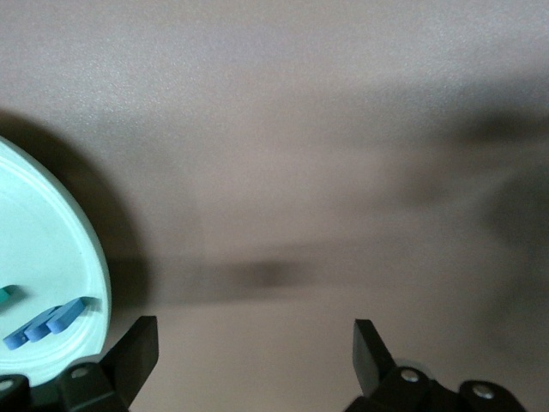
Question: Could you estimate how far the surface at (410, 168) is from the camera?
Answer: 192 millimetres

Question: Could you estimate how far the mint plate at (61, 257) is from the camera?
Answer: 209 millimetres

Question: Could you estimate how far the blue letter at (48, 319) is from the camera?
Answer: 197 millimetres

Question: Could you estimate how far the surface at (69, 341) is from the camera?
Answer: 223 millimetres

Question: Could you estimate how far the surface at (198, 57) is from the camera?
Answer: 176 millimetres

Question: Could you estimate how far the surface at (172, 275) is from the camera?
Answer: 216 millimetres

